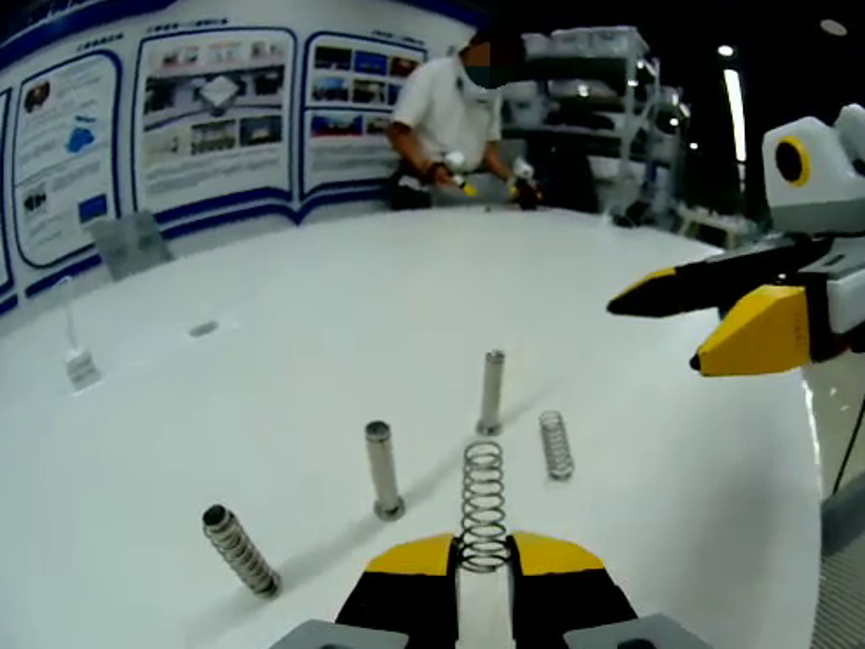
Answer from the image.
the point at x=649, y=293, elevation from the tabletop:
11 cm
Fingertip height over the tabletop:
6 cm
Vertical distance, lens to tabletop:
16 cm
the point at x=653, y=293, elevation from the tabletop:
11 cm
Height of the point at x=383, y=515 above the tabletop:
0 cm
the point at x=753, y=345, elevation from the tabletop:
13 cm
